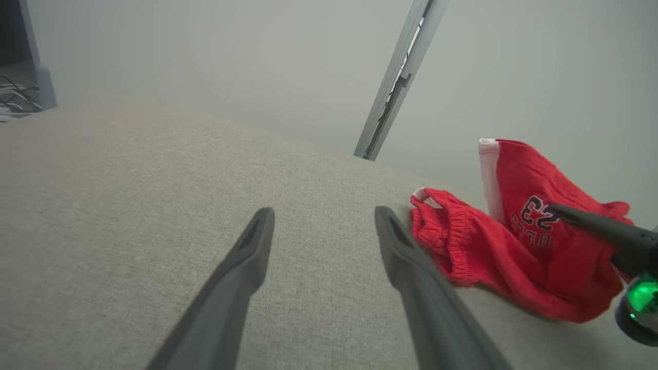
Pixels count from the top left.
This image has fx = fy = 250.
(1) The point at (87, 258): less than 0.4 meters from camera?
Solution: Yes
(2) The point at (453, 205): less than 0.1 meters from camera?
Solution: No
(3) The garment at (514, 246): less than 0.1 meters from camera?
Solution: No
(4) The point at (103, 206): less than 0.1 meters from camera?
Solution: No
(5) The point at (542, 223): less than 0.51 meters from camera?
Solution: Yes
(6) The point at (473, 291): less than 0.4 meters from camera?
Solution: Yes
